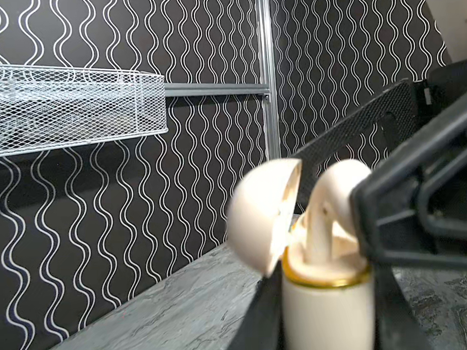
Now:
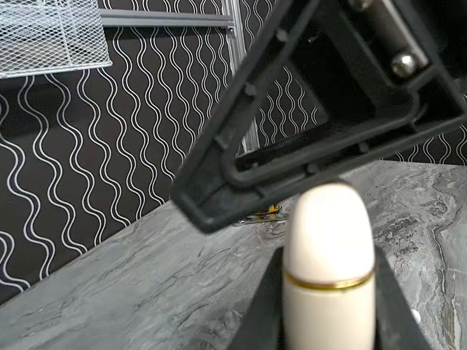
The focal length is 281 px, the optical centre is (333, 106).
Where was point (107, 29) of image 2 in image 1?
[166, 99]
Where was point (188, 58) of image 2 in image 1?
[227, 122]
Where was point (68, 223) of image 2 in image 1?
[109, 275]
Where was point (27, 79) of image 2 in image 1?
[101, 143]
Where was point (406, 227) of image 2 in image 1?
[430, 307]
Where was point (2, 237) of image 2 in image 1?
[56, 284]
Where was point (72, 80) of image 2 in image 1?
[132, 142]
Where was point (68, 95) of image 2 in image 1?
[127, 155]
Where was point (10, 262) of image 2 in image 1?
[57, 310]
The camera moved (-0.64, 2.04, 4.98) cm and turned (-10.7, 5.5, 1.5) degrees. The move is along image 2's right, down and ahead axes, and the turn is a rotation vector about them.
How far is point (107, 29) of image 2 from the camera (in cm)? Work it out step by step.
In image 1: (166, 99)
Lens distortion: small, but non-square pixels can throw off triangulation
Depth by eye: about 60.2 cm
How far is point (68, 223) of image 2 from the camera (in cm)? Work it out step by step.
In image 1: (109, 275)
Lens distortion: small, but non-square pixels can throw off triangulation
Depth by eye: about 52.8 cm
